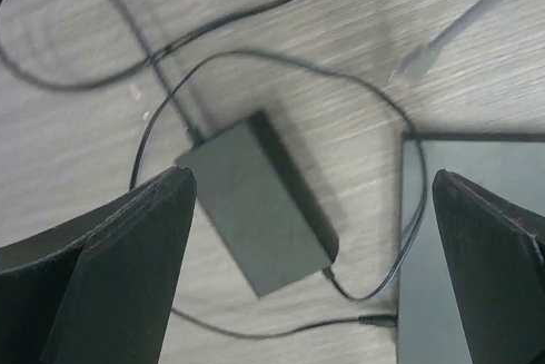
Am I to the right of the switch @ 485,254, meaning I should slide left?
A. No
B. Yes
A. No
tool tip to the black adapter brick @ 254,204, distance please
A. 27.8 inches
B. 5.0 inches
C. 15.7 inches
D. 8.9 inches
B. 5.0 inches
